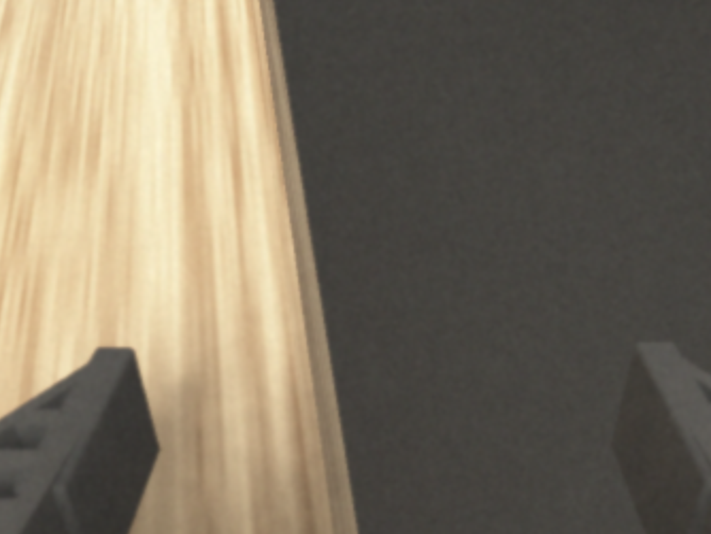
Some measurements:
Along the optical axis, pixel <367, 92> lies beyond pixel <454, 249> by 9.3 in.
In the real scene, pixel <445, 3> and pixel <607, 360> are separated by 32.9 in, point to point.
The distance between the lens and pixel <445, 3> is 54.1 in.
